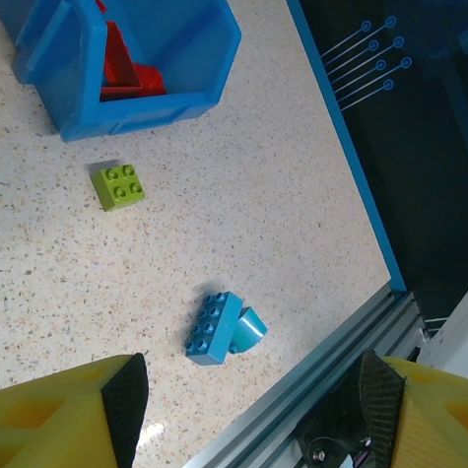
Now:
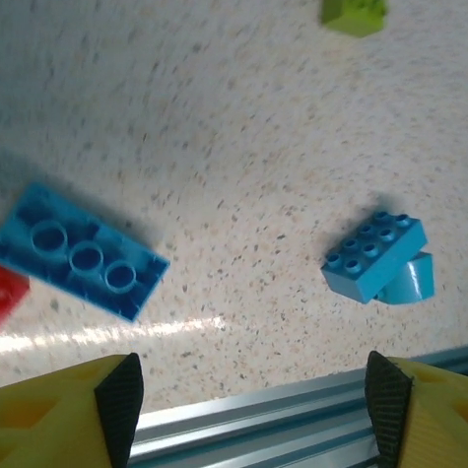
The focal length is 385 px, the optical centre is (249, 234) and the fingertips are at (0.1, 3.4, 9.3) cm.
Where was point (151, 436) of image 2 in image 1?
out of view
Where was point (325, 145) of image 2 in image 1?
[146, 278]
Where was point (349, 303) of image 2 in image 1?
[218, 367]
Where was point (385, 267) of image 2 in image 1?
[223, 333]
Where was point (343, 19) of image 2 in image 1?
[117, 204]
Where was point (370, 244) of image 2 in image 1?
[207, 324]
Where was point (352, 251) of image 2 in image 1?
[198, 334]
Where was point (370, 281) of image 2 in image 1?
[216, 348]
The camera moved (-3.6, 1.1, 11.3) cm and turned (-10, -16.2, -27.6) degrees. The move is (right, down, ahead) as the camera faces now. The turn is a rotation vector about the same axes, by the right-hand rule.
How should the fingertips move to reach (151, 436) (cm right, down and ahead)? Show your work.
Match in image 1: out of view, so can't triangulate
Estimated depth ≈ 20.8 cm
Right of the camera = (x − centre x) × depth / focal length = (151 − 249) × 20.8 / 385 = -5.3 cm
Down from the camera = (y − centre y) × depth / focal length = (436 − 234) × 20.8 / 385 = 10.9 cm
Offset = (right, down, depth) − fingertips = (-5.3, 10.9, 20.8) − (0.1, 3.4, 9.3) = (-5.4, 7.5, 11.5) cm
Between the fingers? no
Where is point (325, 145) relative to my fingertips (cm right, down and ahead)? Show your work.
Match in image 1: (146, 278)
Lens distortion: small
Without the rotation = (146, 278) rotated by (10, 16.2, 27.6) degrees = (261, 187)
Disparity in x = 261 − 325 = -64 px
Pixels from centre = 261 − 249 = 12 px
Depth = (focal length × move right − pixels from centre × move ahead) / disparity = (385 × (-3.6) − 12 × 11.3) / (-64) = (-1386 − 135.6) / (-64) = -1521.6 / (-64) = 23.8 cm
Right of the camera = (x − centre x) × depth / focal length = (325 − 249) × 23.8 / 385 = 4.7 cm
Down from the camera = (y − centre y) × depth / focal length = (145 − 234) × 23.8 / 385 = -5.5 cm
Offset = (right, down, depth) − fingertips = (4.7, -5.5, 23.8) − (0.1, 3.4, 9.3) = (4.6, -8.9, 14.5) cm
Between the fingers? no
